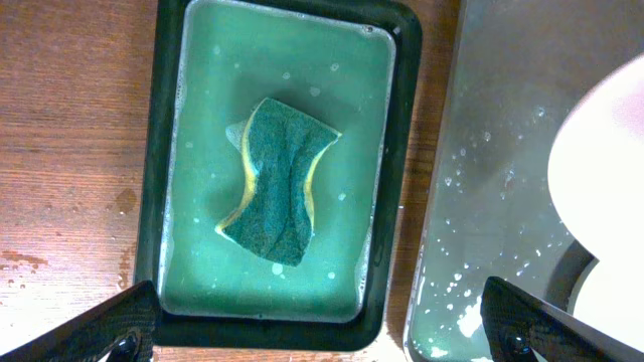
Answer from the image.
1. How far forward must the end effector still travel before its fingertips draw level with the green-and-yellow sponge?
roughly 6.3 inches
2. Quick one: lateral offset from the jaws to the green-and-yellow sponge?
left 1.4 inches
